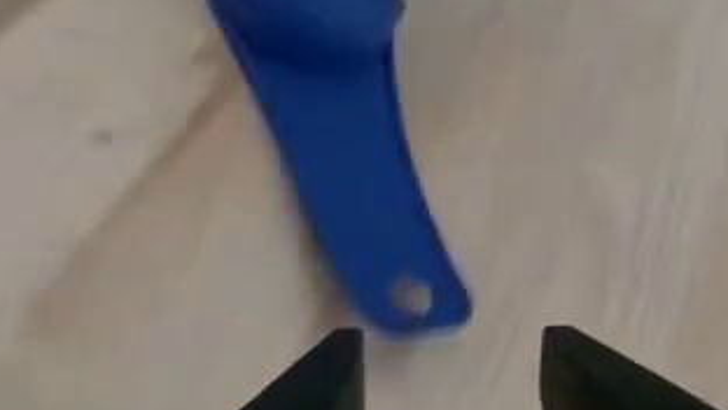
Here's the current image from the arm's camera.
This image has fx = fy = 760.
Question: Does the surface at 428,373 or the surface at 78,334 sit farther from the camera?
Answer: My answer is the surface at 428,373.

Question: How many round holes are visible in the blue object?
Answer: There is one round hole in it.

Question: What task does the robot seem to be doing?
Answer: Reaching for a blue utensil

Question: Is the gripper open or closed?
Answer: Open

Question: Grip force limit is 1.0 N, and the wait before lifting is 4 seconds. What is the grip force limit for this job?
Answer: The grip force limit is 1.0 N.

